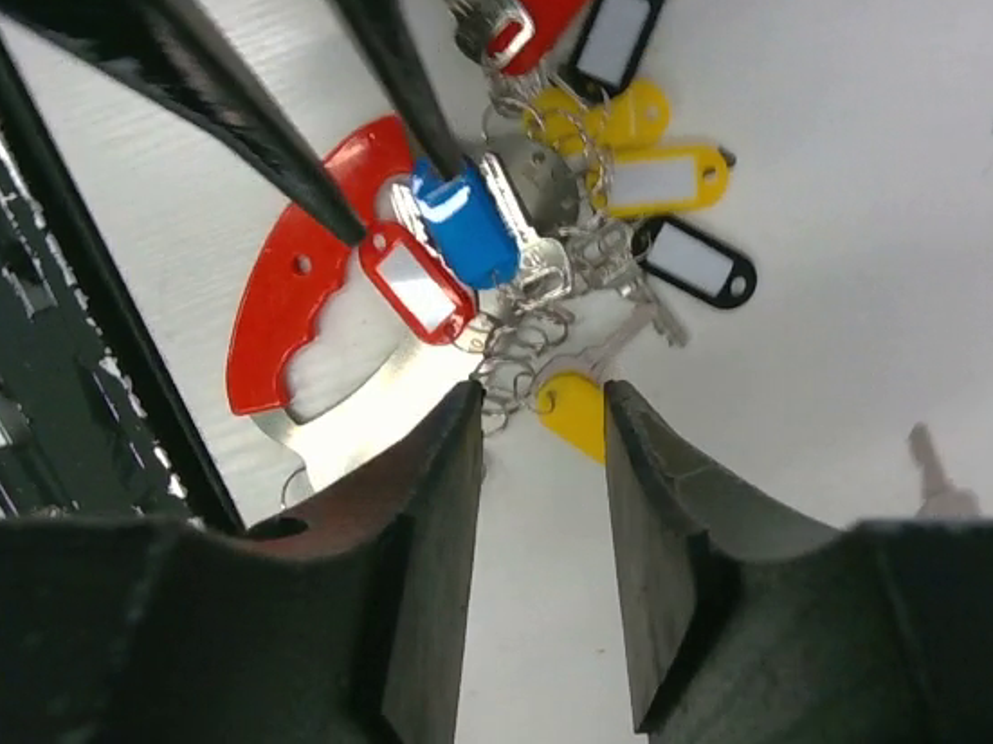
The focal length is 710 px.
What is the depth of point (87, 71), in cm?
22.6
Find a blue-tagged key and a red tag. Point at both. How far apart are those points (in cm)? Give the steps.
Blue-tagged key: pixel (467, 229), depth: about 23.3 cm
Red tag: pixel (422, 292), depth: about 24.2 cm
Offset across the image: about 2.6 cm
Depth offset = 24.2 - 23.3 = 0.9 cm
Straight-line distance = sqrt(offset across the image^2 + depth offset^2) = sqrt(2.6^2 + 0.9^2) = 2.8 cm
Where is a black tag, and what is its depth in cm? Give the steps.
Pixel: (602, 63)
Opposite edges: (586, 18), (646, 44)
Size in pixels = sqrt((646 - 586)^2 + (44 - 18)^2) = 65 px
Physical size: about 2.1 cm
Depth = focal length * physical size / size in pixels = 710 * 2.1 / 65 = 22.9 cm
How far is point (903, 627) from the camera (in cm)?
3.3
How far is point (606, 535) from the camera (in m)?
0.267
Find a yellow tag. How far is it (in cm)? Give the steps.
Pixel: (635, 121)
Opposite edges: (529, 124), (669, 112)
Size in pixels = sqrt((669 - 529)^2 + (124 - 112)^2) = 141 px
Physical size: about 4.7 cm
Depth = focal length * physical size / size in pixels = 710 * 4.7 / 141 = 23.7 cm
